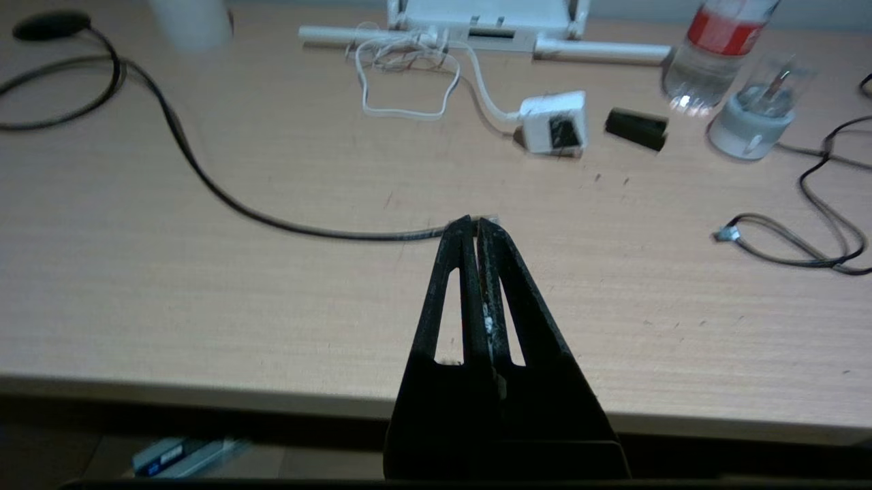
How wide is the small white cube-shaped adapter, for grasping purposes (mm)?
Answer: roughly 56 mm
